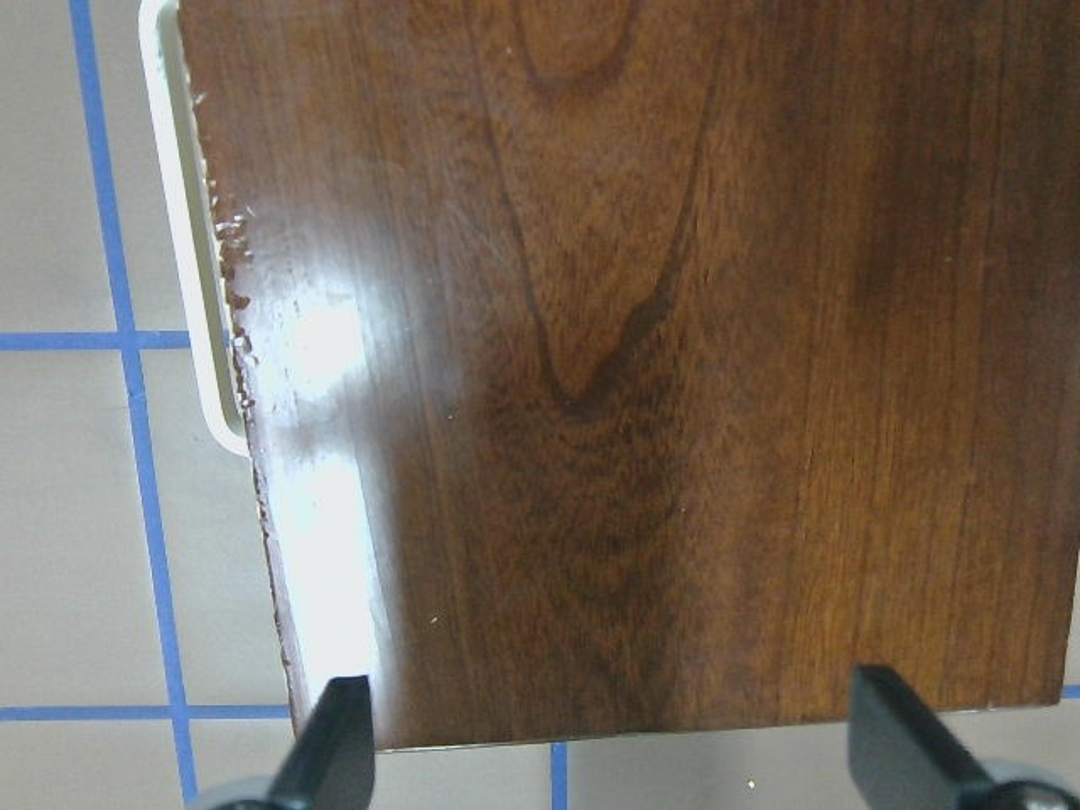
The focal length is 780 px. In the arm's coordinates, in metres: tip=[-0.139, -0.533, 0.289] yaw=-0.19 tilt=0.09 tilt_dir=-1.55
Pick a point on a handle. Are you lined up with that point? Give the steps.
Handle: pixel (159, 34)
Where the gripper would land: (579, 532)
Gap right in the image ≈ -0.135 m
Gap up in the image ≈ 0.161 m
Image right, in the arm's axes = (cos(yaw), sin(yaw)) = (cos(-0.19), sin(-0.19)) = (0.982, -0.189)
Image up, in the arm's axes = (-sin(yaw), cos(yaw)) = (0.189, 0.982)
Move = gap right × image right + gap up × image up = -0.135 × (0.982, -0.189) + 0.161 × (0.189, 0.982) = (-0.102, 0.184) m
Target = tip + move = (-0.139, -0.533) + (-0.102, 0.184) = (-0.241, -0.349) m
Distance to move = √((-0.102)² + 0.184²) = 0.210 m
Lined up (within 0.02 m)? 0.210 ≥ 0.02, so no
